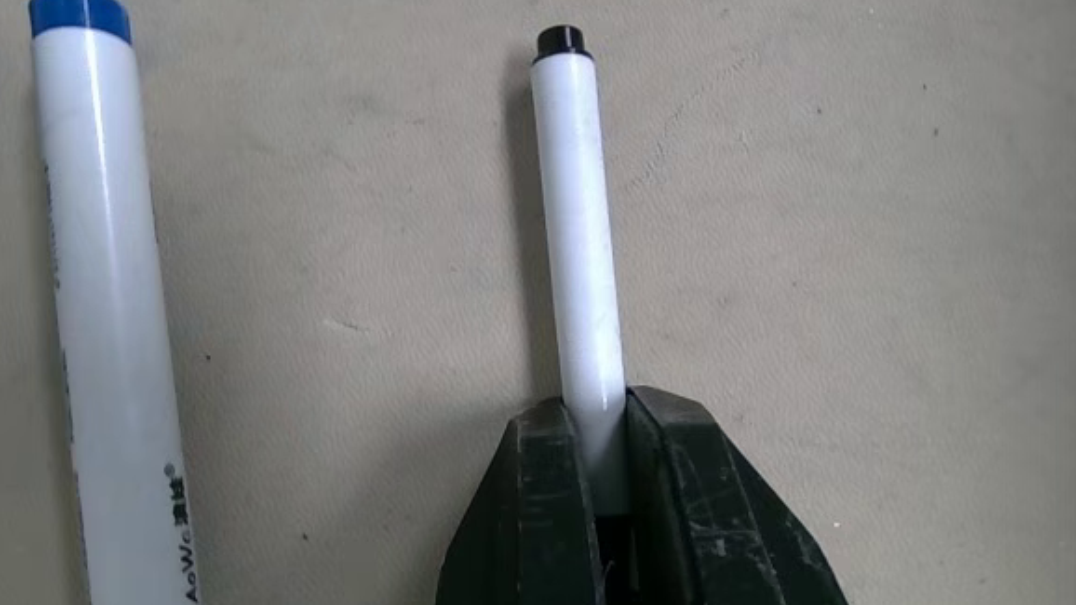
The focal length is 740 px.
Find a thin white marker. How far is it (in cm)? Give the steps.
Location: (578, 259)
Opposite edges: (558, 26), (606, 516)
Size in pixels = sqrt((606 - 558)^2 + (516 - 26)^2) = 492 px
Physical size: about 6.8 cm
Depth = focal length * physical size / size in pixels = 740 * 6.8 / 492 = 10.2 cm
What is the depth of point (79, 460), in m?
0.081
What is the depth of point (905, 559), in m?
0.100
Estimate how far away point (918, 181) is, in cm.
11.3
